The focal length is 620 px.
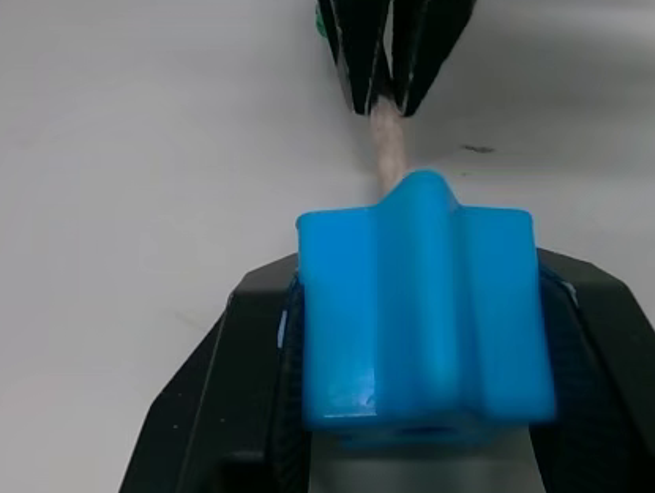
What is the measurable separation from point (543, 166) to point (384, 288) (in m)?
0.049

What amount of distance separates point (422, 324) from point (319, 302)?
0.048 feet

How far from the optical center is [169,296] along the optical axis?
0.099 meters

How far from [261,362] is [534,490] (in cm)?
4.6

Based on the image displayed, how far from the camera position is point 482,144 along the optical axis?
0.110 m

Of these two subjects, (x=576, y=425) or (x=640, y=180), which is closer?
(x=576, y=425)

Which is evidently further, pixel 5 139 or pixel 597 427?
pixel 5 139

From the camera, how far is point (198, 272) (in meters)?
0.101

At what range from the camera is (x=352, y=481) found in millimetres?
87

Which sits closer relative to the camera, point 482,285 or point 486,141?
point 482,285

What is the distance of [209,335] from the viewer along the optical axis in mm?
73

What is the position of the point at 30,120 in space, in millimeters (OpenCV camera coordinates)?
(-53, -22, 112)

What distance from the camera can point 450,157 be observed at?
109 millimetres

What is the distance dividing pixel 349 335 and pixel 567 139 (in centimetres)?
6.3

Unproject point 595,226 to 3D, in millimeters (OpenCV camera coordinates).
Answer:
(46, -3, 105)

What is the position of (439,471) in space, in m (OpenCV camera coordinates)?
(0.016, 0.031, 0.087)

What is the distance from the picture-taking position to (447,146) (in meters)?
0.110

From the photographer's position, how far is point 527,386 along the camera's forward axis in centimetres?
7.2

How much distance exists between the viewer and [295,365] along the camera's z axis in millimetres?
73

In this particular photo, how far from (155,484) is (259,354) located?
0.016 meters

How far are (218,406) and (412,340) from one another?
0.87 inches
